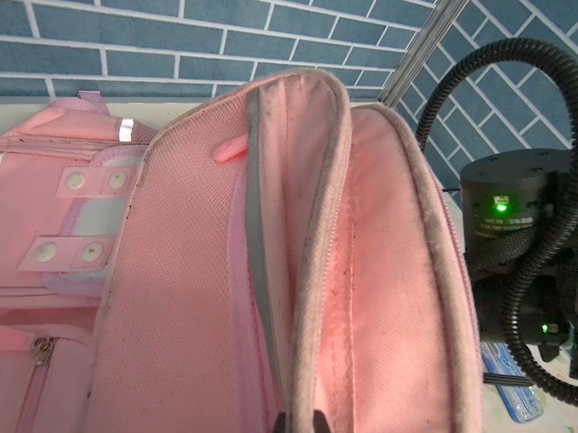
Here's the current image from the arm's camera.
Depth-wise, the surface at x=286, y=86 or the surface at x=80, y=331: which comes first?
the surface at x=286, y=86
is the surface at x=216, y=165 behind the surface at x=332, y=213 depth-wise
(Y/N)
Y
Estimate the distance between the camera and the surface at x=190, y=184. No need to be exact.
7 inches
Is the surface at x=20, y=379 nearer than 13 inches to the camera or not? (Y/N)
Y
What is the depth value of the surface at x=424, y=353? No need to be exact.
3 inches
